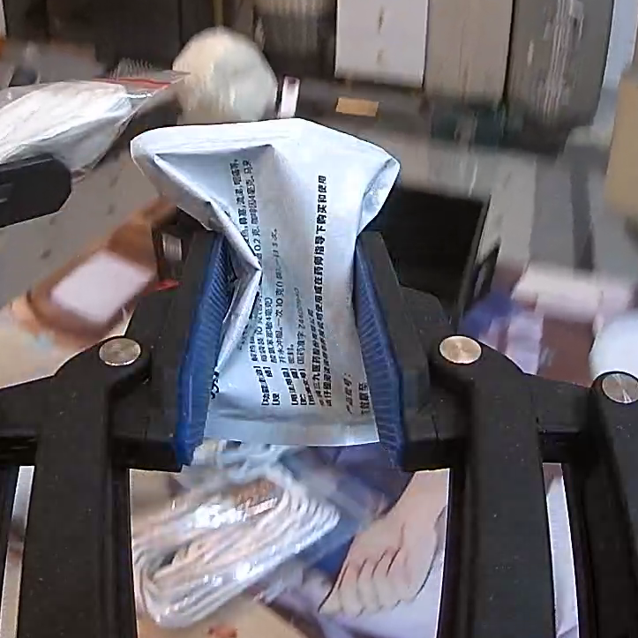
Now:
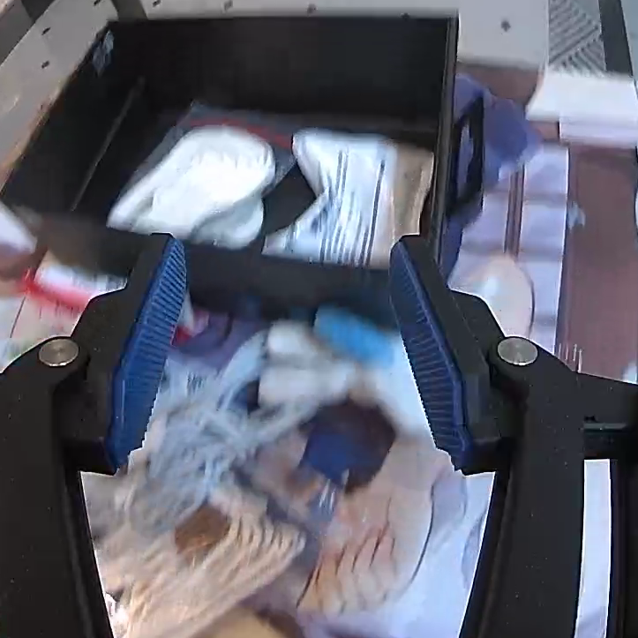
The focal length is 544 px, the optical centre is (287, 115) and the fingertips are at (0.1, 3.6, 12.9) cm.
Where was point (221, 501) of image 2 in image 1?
[274, 477]
